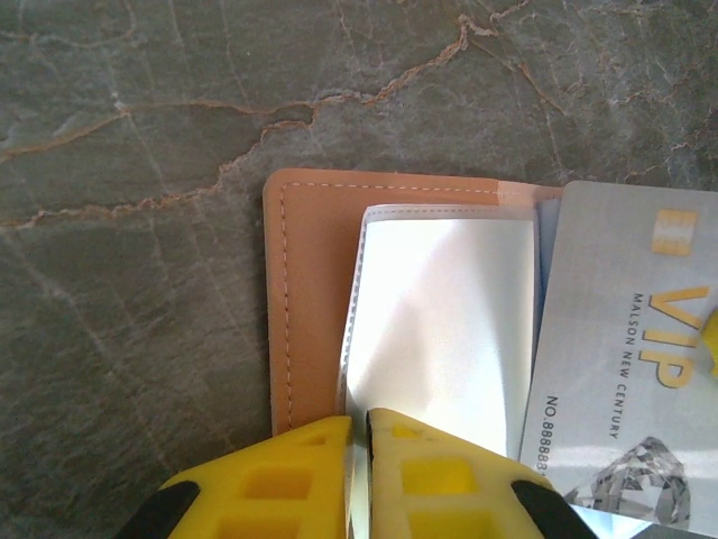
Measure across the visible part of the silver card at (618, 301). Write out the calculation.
Real size ≈ 8.5 cm
Edges: (618, 184), (618, 513)
Size in the image = 513 - 184 = 329 px
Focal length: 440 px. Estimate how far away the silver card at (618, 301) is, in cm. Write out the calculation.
Depth = focal length * real size / size in the image = 440 * 8.5 / 329 = 11.4 cm
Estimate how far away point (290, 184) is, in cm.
9.1
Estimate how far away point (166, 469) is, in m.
0.080
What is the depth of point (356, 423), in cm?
8.3
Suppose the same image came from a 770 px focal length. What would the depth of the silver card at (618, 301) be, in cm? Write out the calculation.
Depth = focal length * real size / size in the image = 770 * 8.5 / 329 = 19.9 cm
